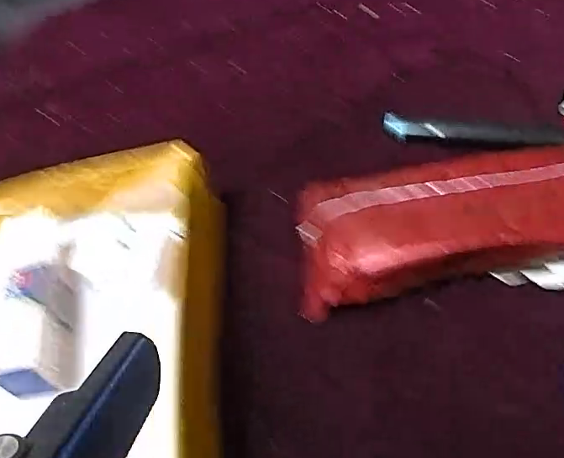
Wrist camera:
Find the yellow-rimmed tray. Give the pixel, then the depth in cm.

<202, 297>, 25 centimeters

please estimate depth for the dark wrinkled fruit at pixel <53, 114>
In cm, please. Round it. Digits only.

not in frame

I need the actual distance from the point at <112, 43> to the small carton at pixel <46, 323>, not the on-screen one. In cm, please. Round it. Digits only.

36

Quick one: depth of the point at <224, 335>? In cm, please. Round it. Digits only.

26

